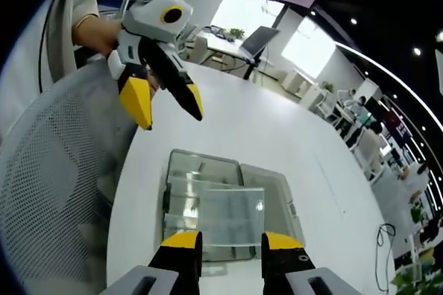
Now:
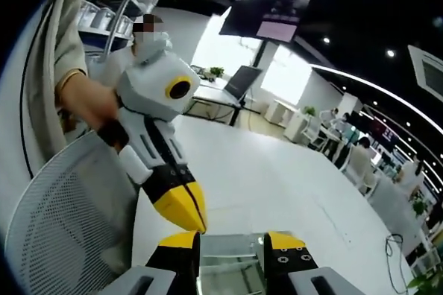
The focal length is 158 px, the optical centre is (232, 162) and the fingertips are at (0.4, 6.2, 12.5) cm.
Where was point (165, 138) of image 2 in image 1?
[168, 55]
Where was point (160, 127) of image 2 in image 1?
[162, 47]
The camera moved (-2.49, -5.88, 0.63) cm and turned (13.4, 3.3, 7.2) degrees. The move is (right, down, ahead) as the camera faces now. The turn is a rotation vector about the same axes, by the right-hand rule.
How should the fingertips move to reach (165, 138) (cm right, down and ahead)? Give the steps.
Same point in image 1: (168, 55)
Lens distortion: too large to triangulate
Depth by eye ≈ 15.4 cm
Right of the camera ≈ -7.1 cm
Down from the camera ≈ -2.5 cm
From the fingertips = (right, down, depth) - fingertips = (-7.1, -2.5, 15.4) - (0.4, 6.2, 12.5) = (-7.5, -8.7, 2.9) cm
Is that point where the fingertips would close? no
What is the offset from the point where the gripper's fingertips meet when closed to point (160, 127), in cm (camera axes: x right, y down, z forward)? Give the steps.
Same point in image 1: (162, 47)
Lens distortion: too large to triangulate
Depth by eye ≈ 15.7 cm
Right of the camera ≈ -7.8 cm
Down from the camera ≈ -3.9 cm
From the fingertips = (right, down, depth) - fingertips = (-7.8, -3.9, 15.7) - (0.4, 6.2, 12.5) = (-8.2, -10.1, 3.2) cm
Is that point where the fingertips would close? no
